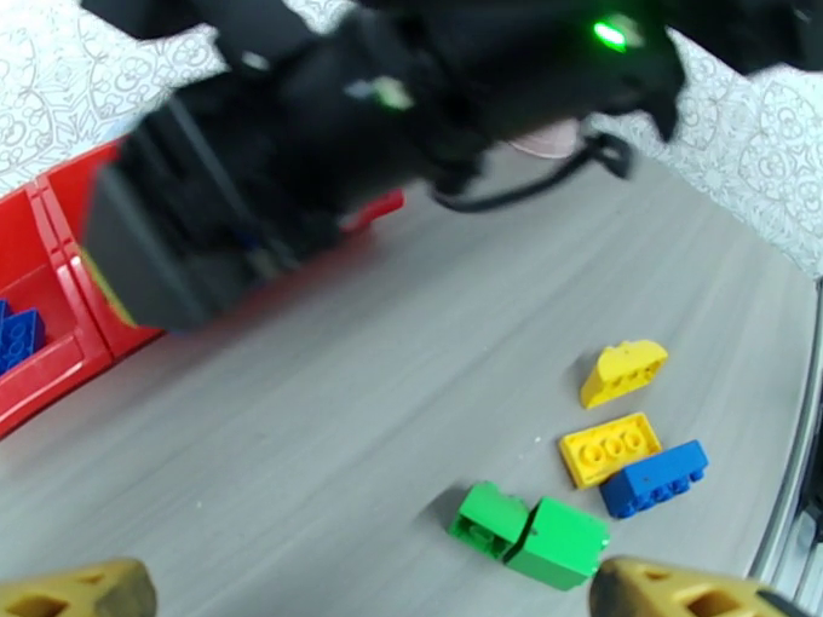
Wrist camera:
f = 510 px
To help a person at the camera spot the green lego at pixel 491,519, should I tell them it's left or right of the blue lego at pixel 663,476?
Left.
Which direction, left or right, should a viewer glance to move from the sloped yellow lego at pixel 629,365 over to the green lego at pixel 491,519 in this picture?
Left.
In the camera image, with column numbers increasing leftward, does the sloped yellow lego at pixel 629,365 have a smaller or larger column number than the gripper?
Smaller.
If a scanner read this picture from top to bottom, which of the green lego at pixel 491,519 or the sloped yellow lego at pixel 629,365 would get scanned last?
The green lego.
